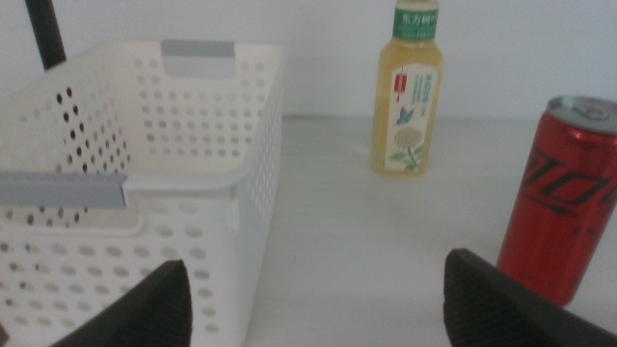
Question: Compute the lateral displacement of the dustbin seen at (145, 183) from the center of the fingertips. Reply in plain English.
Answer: Best guess: 0.080 meters to the left.

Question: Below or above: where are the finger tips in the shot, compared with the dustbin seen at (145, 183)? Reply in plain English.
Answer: The finger tips appear below the dustbin seen at (145, 183) in the shot.

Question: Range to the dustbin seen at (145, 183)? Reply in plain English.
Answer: Depth: 0.205 meters.

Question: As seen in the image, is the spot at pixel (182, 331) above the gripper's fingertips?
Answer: No.

